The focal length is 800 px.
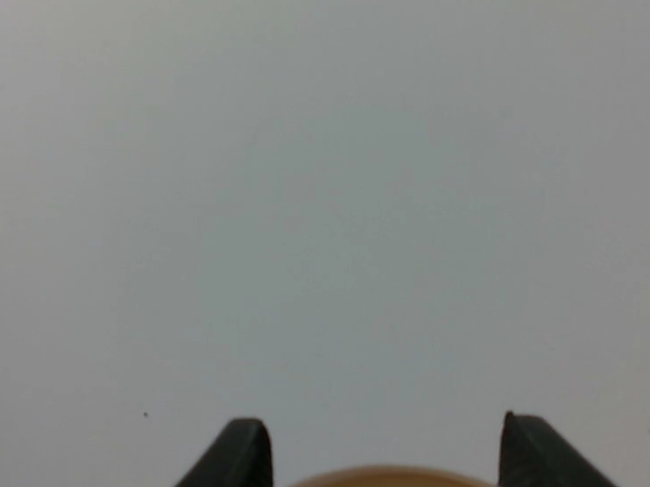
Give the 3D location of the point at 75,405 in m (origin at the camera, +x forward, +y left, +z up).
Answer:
(0.442, 0.136, -0.088)

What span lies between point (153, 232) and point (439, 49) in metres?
0.165

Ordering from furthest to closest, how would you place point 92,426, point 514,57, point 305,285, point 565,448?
point 92,426 → point 305,285 → point 514,57 → point 565,448

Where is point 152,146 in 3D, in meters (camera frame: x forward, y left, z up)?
(0.377, 0.080, 0.045)

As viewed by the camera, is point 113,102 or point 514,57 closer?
point 514,57

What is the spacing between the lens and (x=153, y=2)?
14.25 inches

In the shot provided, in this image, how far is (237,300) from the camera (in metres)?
0.375

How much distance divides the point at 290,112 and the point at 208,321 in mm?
111

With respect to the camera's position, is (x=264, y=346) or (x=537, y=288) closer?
(x=537, y=288)

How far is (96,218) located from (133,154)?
4.1 centimetres

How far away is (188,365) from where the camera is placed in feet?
1.305

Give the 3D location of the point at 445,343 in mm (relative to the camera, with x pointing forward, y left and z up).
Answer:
(320, -48, -40)

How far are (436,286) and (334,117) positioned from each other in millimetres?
81

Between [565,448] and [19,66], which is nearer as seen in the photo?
[565,448]

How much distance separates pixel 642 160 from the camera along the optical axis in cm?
27.2

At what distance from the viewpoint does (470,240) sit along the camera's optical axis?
309 millimetres

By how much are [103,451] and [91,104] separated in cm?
18.7

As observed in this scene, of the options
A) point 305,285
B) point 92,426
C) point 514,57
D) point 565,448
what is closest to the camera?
point 565,448

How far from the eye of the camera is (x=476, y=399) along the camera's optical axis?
315 millimetres

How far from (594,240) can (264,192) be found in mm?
144

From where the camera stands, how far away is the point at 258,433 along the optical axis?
0.360 feet

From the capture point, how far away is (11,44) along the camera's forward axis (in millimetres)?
402

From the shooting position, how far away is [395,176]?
0.323 meters
